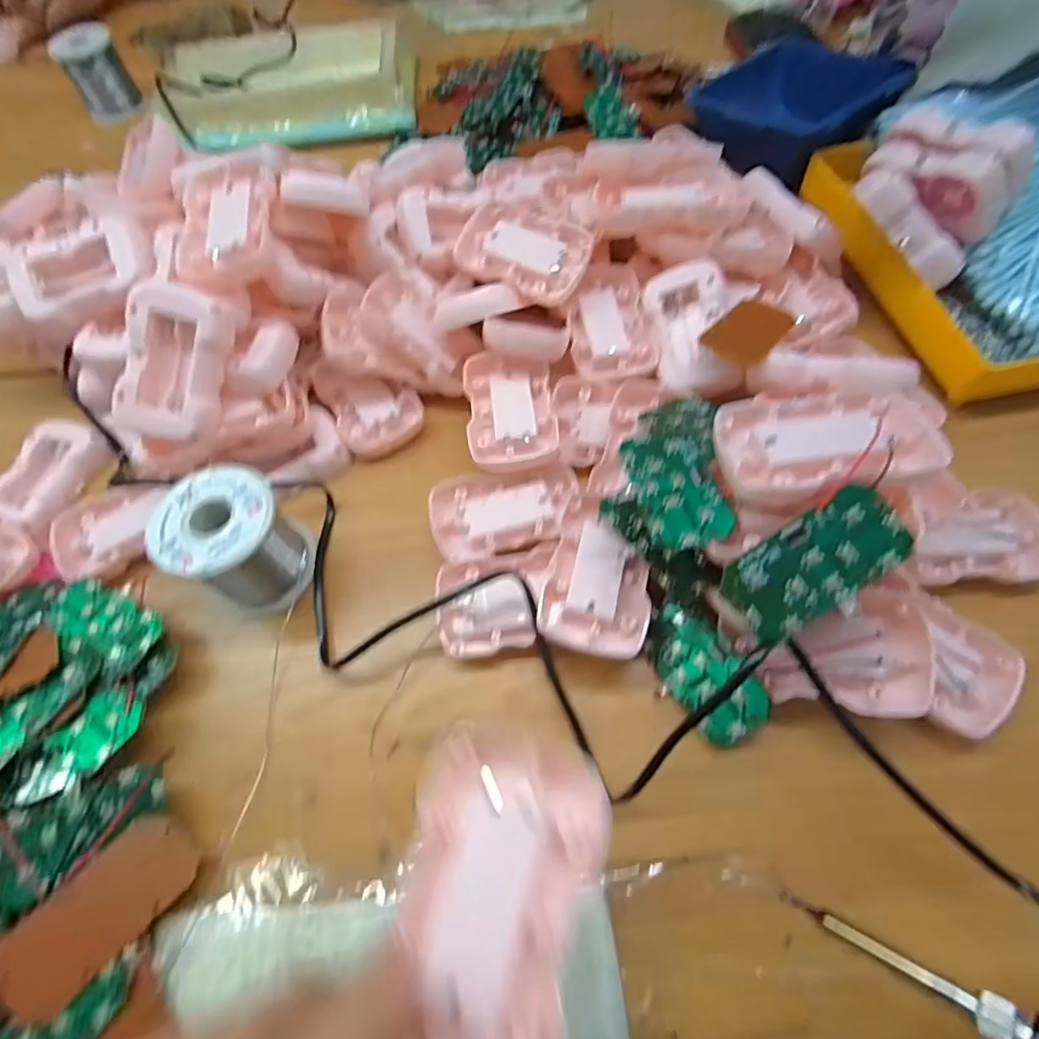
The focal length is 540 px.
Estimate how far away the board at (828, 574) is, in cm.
22.0
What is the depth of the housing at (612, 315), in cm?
36.4
